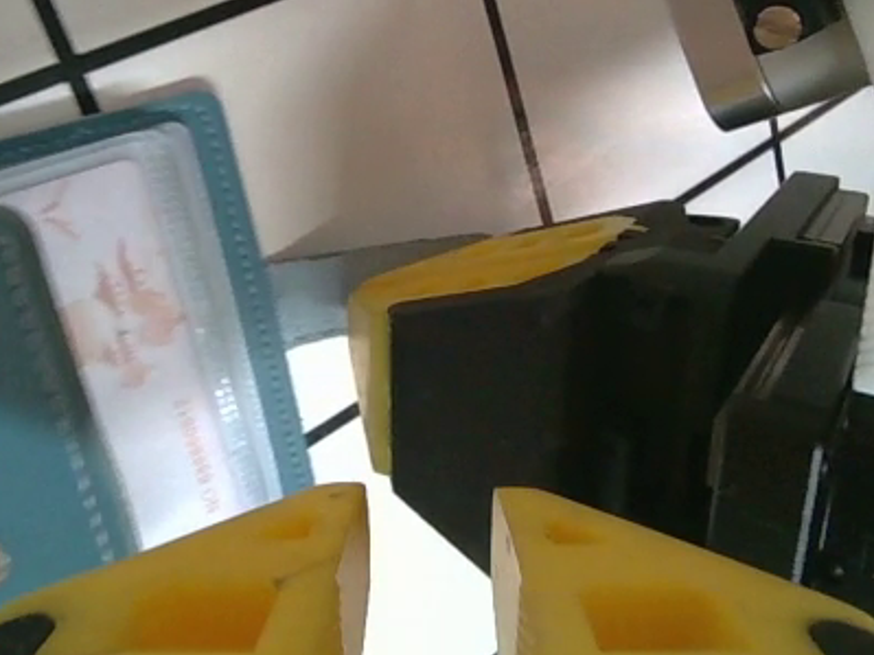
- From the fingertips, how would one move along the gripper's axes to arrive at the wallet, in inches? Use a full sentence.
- 2.1 inches left, 0.3 inches up and 1.0 inches forward to get there.
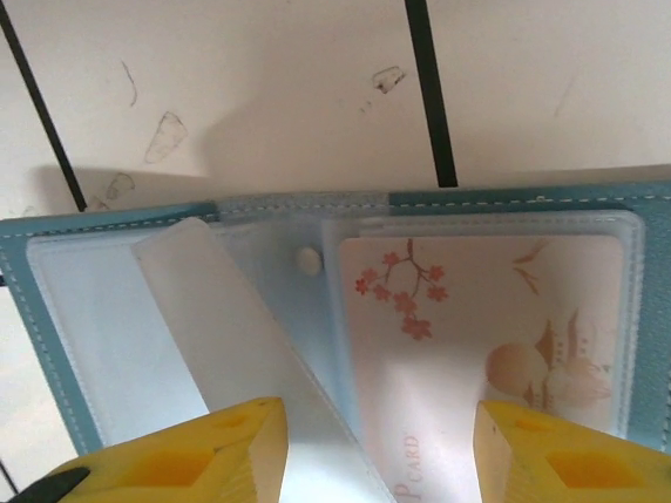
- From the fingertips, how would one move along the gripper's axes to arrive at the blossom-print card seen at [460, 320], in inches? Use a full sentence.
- 0.6 inches right, 0.7 inches up and 0.4 inches forward to get there.
